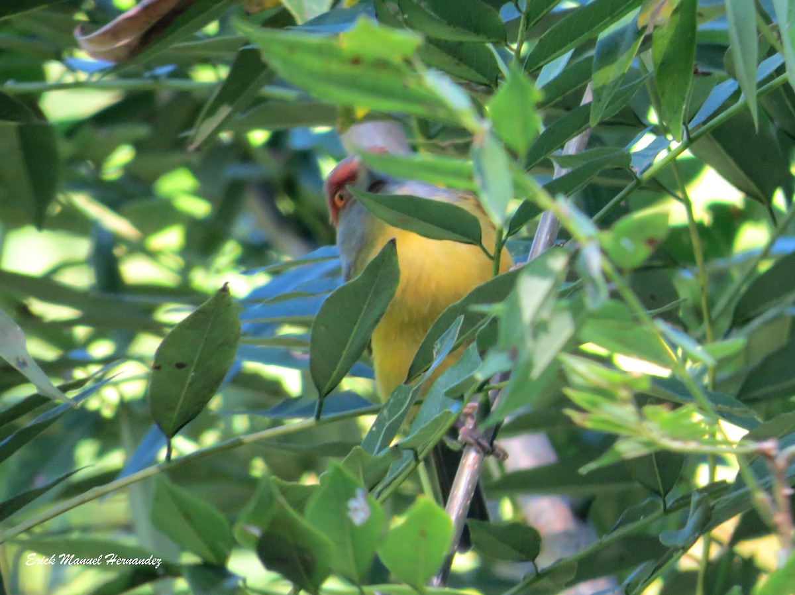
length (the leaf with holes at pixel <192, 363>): 0.057 m
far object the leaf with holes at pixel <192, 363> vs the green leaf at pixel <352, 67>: The leaf with holes
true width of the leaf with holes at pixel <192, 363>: 0.026 m
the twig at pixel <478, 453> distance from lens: 0.568 m
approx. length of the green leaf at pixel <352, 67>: 0.063 m
